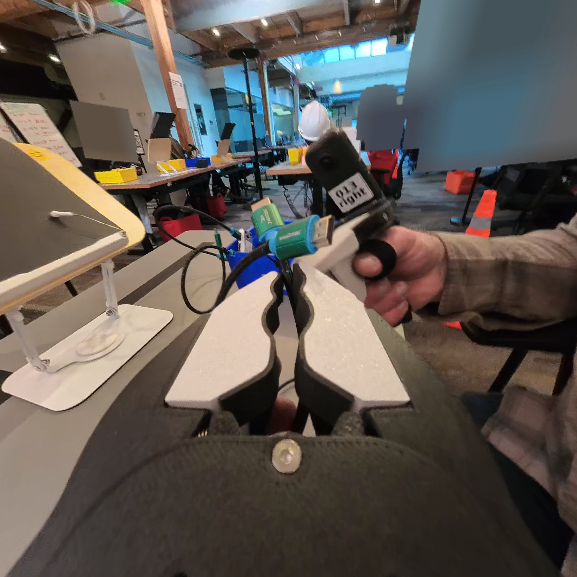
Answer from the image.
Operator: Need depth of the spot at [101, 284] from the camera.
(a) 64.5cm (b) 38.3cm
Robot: a
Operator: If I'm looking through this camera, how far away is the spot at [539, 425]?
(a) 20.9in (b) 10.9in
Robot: b
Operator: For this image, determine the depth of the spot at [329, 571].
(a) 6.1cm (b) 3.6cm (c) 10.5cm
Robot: b
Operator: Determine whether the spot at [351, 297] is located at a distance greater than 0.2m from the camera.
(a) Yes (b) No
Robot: b
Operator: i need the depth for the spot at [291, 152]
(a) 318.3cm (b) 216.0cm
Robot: b
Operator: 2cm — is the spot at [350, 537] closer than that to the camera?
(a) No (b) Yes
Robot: a
